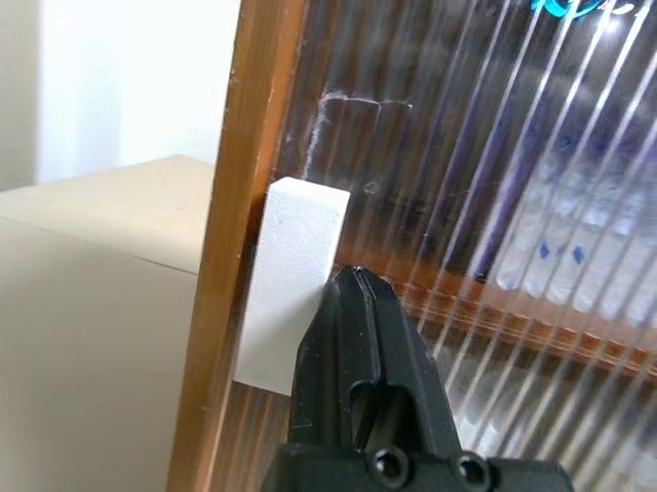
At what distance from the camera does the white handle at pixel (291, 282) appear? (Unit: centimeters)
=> 9.5 cm
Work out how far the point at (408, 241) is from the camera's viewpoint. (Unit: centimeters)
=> 10.9 cm
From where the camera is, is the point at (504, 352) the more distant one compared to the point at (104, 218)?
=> no
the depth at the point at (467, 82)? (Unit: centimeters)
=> 9.5 cm
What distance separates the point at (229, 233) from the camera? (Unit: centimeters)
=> 10.5 cm
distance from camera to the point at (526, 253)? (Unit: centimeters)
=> 10.7 cm
